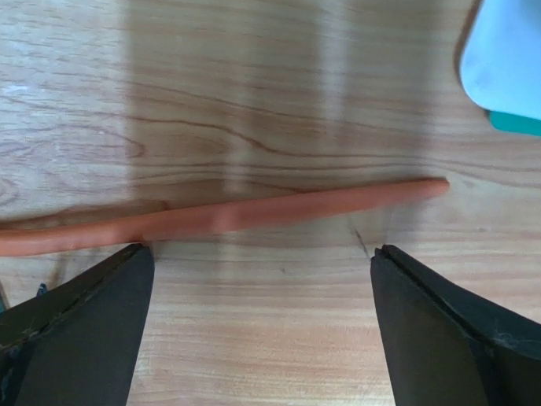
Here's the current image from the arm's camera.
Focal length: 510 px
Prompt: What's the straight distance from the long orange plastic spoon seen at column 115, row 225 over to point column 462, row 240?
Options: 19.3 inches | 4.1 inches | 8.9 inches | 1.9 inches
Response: 4.1 inches

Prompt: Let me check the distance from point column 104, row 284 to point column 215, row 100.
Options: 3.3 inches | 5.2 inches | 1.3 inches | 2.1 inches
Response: 2.1 inches

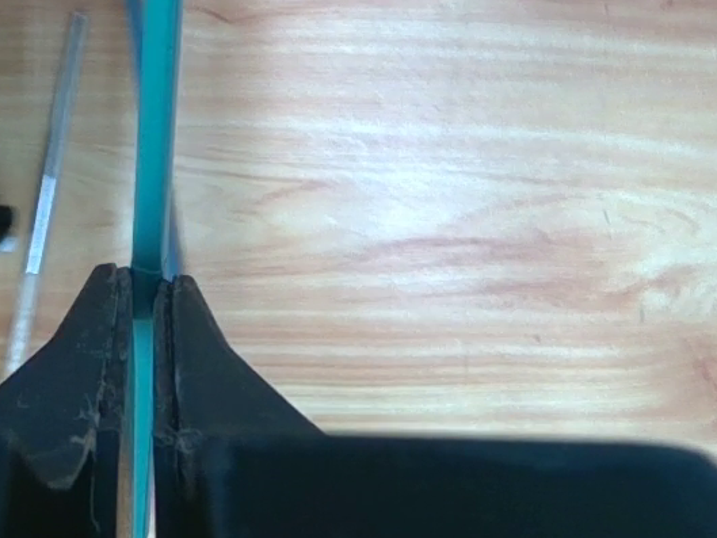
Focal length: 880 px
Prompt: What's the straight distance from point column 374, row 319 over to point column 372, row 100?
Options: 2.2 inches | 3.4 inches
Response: 3.4 inches

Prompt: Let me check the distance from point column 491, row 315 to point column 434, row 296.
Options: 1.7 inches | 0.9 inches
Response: 0.9 inches

